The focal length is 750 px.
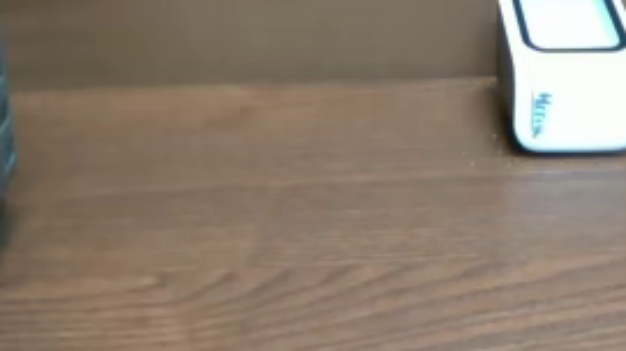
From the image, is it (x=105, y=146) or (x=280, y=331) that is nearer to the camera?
(x=280, y=331)

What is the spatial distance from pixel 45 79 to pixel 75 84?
2.4 centimetres

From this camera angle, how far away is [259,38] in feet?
2.027

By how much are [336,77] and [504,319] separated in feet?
1.047

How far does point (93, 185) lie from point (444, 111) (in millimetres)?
255

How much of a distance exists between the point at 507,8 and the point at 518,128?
0.305 feet

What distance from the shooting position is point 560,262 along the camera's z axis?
0.397 metres

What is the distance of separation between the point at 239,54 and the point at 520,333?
1.188ft

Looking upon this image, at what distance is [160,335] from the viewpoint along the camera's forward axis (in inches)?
14.43

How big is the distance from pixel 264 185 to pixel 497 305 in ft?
0.582

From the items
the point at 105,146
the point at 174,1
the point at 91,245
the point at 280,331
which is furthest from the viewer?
the point at 174,1

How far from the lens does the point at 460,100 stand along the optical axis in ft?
1.905

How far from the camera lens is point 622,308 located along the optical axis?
360mm

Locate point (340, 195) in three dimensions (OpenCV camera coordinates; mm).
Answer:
(18, 12, 469)

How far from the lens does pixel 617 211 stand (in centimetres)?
43.6

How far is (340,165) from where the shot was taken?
1.646 ft

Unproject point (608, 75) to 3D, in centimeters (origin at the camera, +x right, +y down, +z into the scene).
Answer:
(19.1, -6.5, 46.9)

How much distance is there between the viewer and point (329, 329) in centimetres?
36.3

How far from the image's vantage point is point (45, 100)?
61.6 cm

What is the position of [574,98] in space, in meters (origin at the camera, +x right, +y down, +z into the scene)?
(0.170, -0.050, 0.473)

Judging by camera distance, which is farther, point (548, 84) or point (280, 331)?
point (548, 84)

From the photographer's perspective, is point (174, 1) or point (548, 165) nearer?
point (548, 165)

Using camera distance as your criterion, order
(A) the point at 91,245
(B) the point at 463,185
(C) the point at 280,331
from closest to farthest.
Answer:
(C) the point at 280,331 < (A) the point at 91,245 < (B) the point at 463,185
